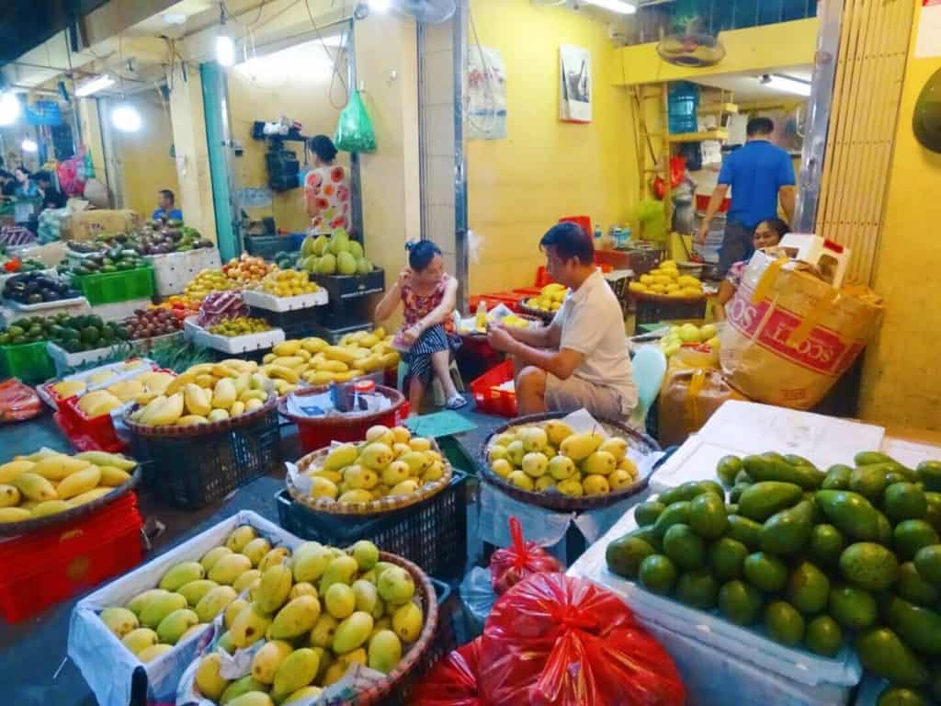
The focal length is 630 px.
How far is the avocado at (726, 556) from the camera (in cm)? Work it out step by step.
Opposite edges: (726, 537), (726, 580)
Real size ≈ 8.9 cm
Size in pixels = 580 − 537 = 43 px
Depth = focal length × real size ÷ size in pixels = 630 × 8.9 ÷ 43 = 130.4 cm
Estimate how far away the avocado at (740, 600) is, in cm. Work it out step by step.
Opposite edges: (740, 580), (740, 625)
Real size ≈ 9.0 cm
Size in pixels = 625 − 580 = 45 px
Depth = focal length × real size ÷ size in pixels = 630 × 9.0 ÷ 45 = 126.0 cm
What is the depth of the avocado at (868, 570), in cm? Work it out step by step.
Opposite edges: (838, 566), (899, 566)
Real size ≈ 11.2 cm
Size in pixels = 899 − 838 = 61 px
Depth = focal length × real size ÷ size in pixels = 630 × 11.2 ÷ 61 = 115.7 cm
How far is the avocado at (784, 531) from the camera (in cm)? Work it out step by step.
Opposite edges: (789, 508), (789, 556)
Real size ≈ 9.6 cm
Size in pixels = 556 − 508 = 48 px
Depth = focal length × real size ÷ size in pixels = 630 × 9.6 ÷ 48 = 126.0 cm
